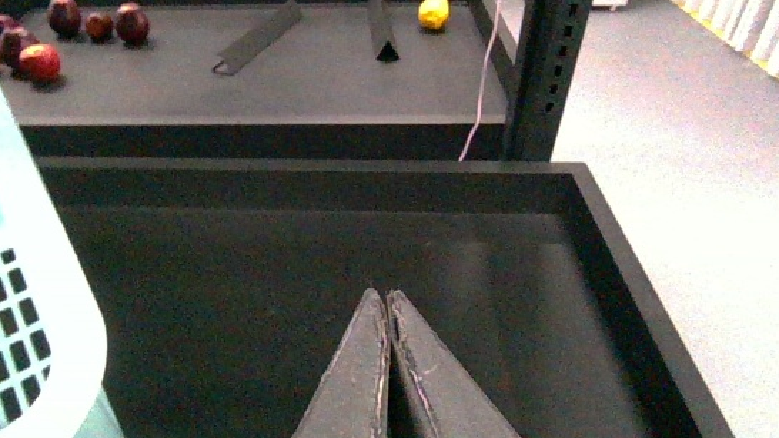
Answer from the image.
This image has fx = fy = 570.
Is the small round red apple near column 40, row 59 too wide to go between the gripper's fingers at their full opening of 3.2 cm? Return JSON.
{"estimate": true}

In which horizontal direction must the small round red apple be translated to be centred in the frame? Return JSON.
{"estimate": "right"}

